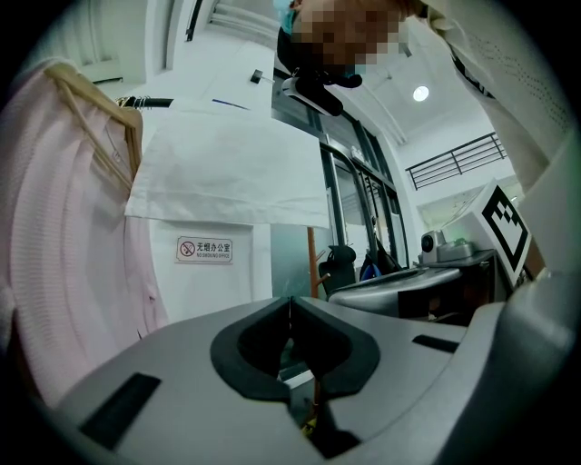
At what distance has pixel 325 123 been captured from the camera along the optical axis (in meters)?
2.23

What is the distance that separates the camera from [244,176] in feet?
0.80

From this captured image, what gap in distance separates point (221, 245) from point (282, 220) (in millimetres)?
444

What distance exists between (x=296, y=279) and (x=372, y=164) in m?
3.17

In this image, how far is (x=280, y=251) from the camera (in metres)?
1.12

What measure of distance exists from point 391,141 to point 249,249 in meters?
5.74

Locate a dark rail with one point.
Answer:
[150,102]

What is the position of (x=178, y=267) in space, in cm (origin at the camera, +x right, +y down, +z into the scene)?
(-46.7, 15.8, 47.9)

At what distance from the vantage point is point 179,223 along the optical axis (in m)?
0.51

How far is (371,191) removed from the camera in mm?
2107

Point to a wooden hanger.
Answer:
(90, 95)

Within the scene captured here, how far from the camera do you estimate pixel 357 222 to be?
179.6cm

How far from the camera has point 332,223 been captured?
1.52 m

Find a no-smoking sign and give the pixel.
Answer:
(204, 250)

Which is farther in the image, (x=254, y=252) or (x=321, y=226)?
(x=254, y=252)

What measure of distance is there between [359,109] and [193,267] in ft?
14.62

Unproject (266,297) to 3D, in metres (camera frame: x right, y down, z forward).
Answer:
(-0.109, 0.326, 0.623)

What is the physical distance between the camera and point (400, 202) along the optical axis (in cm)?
301.4

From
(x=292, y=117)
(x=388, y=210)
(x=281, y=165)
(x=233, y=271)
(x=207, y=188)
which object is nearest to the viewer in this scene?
(x=207, y=188)

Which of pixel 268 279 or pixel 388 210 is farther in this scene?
pixel 388 210
